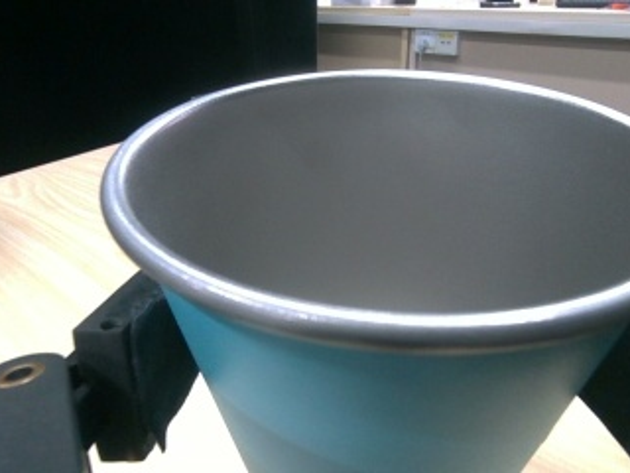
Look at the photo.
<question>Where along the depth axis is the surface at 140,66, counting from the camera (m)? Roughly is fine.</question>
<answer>about 1.19m</answer>
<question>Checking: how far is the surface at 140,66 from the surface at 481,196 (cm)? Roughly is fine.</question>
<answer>about 128cm</answer>
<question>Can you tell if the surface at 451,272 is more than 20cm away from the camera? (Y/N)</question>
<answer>N</answer>
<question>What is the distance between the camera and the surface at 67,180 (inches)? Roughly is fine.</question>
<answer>about 20in</answer>
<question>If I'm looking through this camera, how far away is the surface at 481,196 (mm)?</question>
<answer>about 109mm</answer>
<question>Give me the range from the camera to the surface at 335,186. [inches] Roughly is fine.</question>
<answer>about 5in</answer>
